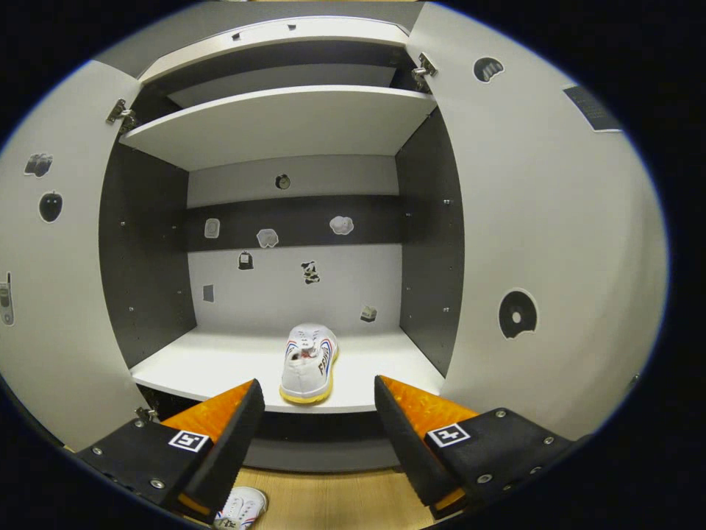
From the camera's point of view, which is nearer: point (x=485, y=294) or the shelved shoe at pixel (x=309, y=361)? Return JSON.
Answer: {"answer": "point (x=485, y=294)"}
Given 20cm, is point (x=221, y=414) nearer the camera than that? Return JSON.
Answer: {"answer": true}
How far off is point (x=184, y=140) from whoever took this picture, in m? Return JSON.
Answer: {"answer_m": 0.289}
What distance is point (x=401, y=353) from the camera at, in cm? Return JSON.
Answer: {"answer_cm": 39.8}
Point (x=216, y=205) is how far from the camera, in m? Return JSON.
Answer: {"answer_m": 0.460}
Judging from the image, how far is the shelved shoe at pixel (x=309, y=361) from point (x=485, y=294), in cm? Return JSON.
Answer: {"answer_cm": 21.5}
